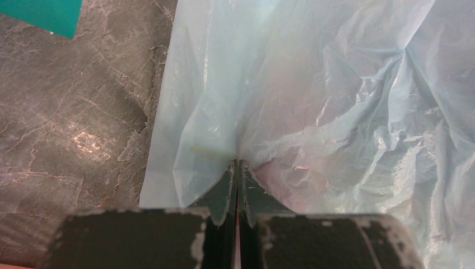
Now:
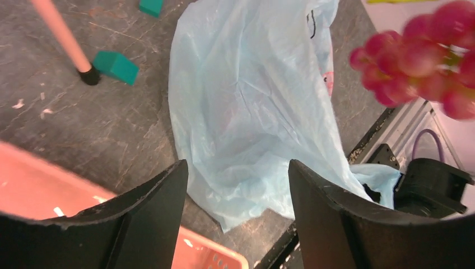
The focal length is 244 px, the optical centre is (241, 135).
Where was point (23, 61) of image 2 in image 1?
out of view
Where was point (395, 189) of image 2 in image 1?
out of view
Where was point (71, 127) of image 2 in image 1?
out of view
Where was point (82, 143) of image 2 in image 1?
out of view
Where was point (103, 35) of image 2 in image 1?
out of view
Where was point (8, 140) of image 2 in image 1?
out of view
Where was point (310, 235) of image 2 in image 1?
on the gripper
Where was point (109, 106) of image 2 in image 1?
[18, 95]
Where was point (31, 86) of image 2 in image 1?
out of view
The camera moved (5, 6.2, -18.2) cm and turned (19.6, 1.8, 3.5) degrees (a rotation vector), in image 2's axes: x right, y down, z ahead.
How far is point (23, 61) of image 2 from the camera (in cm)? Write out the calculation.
Same point in image 1: out of view, so can't triangulate
Depth by eye ≈ 25.9 cm
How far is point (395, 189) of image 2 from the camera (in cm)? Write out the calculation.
Same point in image 1: out of view, so can't triangulate
Depth by eye ≈ 39.6 cm
